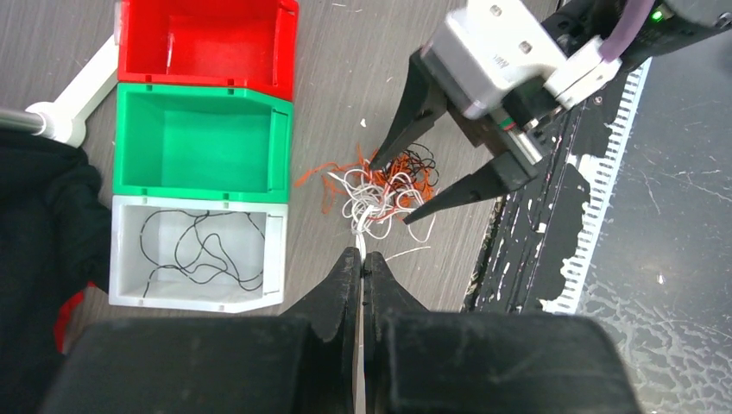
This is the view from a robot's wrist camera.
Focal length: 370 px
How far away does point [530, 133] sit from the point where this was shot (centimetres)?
Around 20.9 centimetres
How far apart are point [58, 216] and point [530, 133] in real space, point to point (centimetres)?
Around 51.4 centimetres
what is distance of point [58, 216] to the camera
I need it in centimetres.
Around 43.8 centimetres
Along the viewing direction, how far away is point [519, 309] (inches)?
Around 18.9 inches
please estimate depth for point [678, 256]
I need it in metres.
Around 0.476 metres
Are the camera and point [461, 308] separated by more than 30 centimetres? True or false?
True
